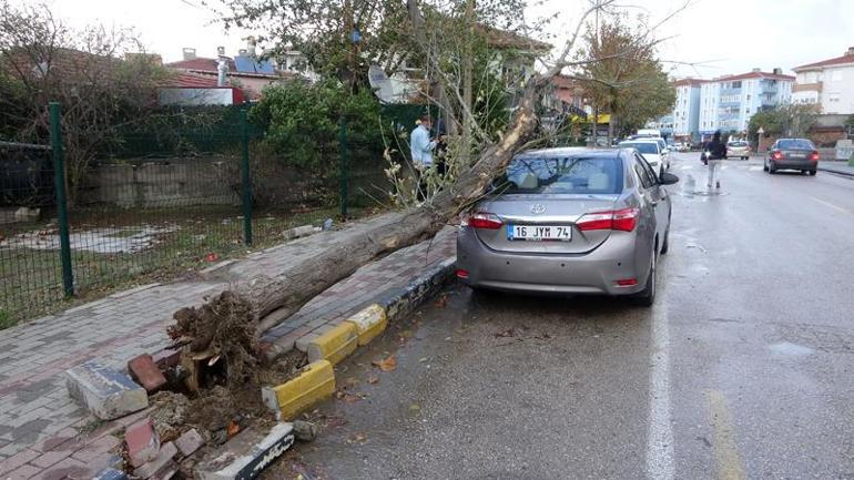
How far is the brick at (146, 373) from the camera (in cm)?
402.3
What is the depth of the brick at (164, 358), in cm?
419.9
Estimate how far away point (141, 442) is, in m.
3.26
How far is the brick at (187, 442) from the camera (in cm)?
338.3
